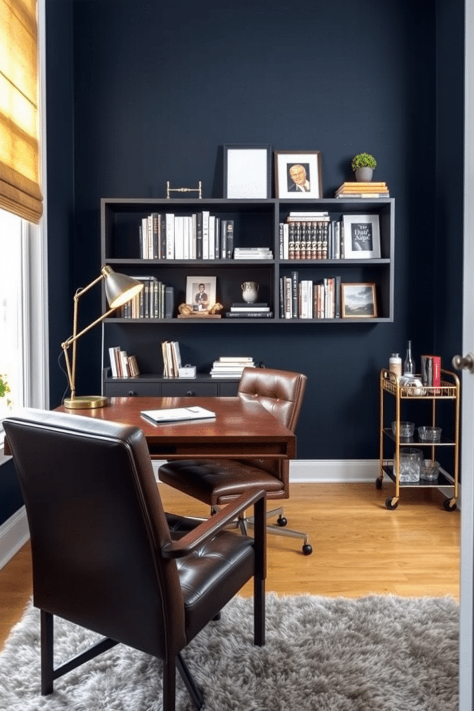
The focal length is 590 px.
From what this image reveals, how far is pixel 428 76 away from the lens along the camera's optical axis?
153 inches

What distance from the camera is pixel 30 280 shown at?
3.26 m

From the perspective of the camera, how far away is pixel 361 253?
3.82m

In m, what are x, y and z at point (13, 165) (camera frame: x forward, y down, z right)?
(2.79, -0.90, -1.05)

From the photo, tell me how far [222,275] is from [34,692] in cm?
273

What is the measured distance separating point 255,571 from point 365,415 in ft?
7.48

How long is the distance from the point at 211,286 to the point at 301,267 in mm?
616

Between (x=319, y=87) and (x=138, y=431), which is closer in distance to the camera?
(x=138, y=431)

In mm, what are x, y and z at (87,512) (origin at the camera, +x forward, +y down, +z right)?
(1450, 387, -367)

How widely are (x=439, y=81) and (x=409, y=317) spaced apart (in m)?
1.54

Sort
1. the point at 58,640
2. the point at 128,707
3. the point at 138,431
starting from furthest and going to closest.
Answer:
the point at 58,640, the point at 128,707, the point at 138,431

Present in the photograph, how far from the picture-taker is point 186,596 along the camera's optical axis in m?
1.53

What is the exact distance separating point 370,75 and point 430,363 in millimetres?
1958

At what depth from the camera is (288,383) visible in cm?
286

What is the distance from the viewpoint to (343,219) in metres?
3.84

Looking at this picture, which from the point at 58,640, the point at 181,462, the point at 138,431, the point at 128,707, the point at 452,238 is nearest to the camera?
the point at 138,431

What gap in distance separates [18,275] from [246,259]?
1344 millimetres

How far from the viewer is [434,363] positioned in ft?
11.7

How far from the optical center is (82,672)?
1.85 metres

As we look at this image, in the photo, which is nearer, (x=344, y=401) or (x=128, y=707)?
(x=128, y=707)

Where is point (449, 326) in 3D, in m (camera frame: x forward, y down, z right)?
(3.67, -0.18, 1.32)

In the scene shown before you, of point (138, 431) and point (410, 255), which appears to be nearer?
point (138, 431)

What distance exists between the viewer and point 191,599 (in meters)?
1.53
